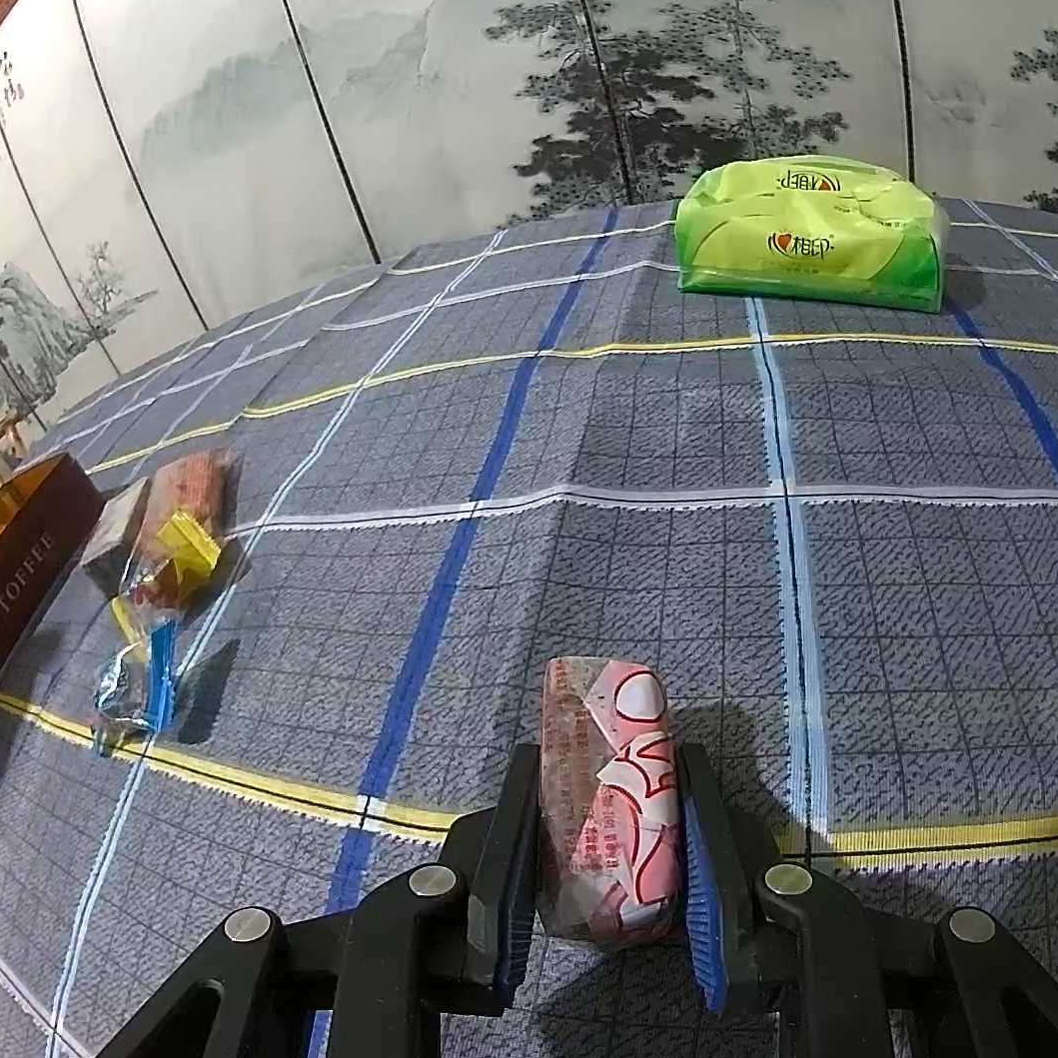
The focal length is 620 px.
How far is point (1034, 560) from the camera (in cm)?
14.5
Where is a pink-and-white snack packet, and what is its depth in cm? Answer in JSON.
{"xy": [612, 812], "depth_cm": 9.6}
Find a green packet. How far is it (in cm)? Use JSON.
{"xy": [779, 227], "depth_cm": 24.6}
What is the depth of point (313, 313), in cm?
45.6
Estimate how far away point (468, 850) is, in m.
0.087
